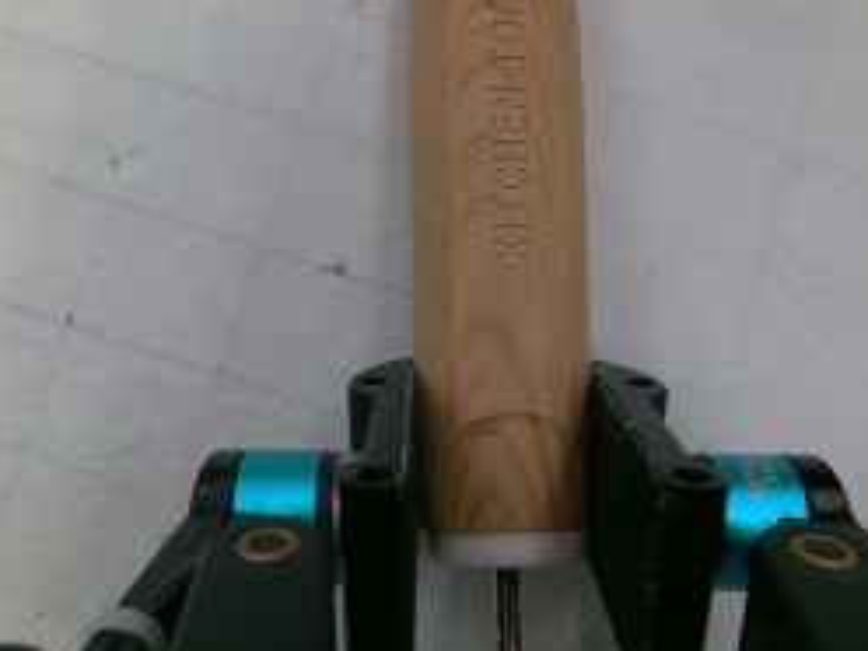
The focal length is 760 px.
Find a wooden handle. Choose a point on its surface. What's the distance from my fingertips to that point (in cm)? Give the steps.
Where the fingertips would meet: pixel (492, 438), depth ≈ 11.4 cm
Wooden handle: pixel (495, 47), depth ≈ 8.9 cm
Ahead = object depth − fingertip depth = 8.9 − 11.4 = -2.5 cm
Right of the fingertips ≈ -0.2 cm
Down from the fingertips ≈ -4.7 cm
Distance = √(ahead² + right² + down²) = √((-2.5)² + (-0.2)² + (-4.7)²) = 5.3 cm
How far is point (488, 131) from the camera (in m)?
0.09
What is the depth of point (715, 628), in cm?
9.7
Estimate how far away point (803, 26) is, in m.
0.12
